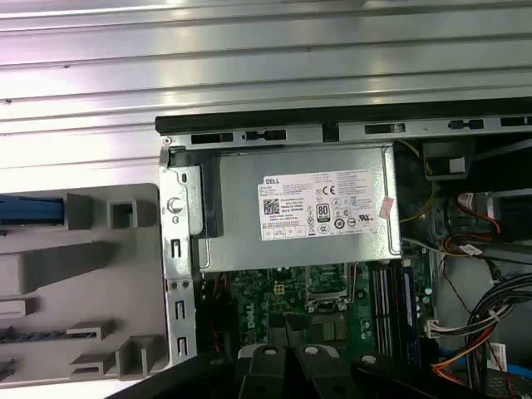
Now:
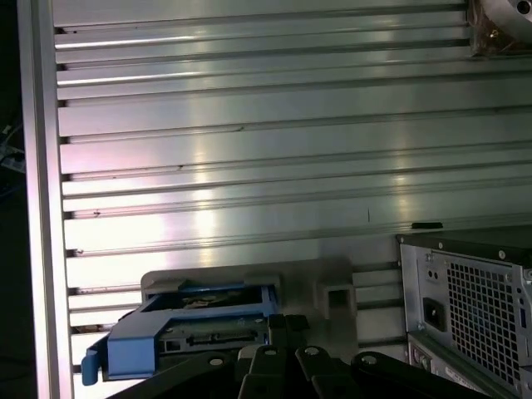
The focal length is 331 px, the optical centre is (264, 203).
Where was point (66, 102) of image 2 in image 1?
out of view
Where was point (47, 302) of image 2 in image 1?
out of view
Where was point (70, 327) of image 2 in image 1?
out of view
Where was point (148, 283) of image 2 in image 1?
out of view
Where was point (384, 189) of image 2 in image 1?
hidden
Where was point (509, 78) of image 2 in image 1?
[315, 19]
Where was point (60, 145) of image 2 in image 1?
out of view
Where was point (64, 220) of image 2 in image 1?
out of view
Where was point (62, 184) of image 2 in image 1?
out of view
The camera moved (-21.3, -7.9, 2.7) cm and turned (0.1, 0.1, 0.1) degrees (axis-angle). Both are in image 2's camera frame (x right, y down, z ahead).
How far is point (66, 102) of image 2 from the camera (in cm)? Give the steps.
Match in image 1: out of view, so can't triangulate
Depth by eye ≈ 35.2 cm
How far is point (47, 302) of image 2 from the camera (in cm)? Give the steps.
Match in image 1: out of view, so can't triangulate
Depth by eye ≈ 34.1 cm
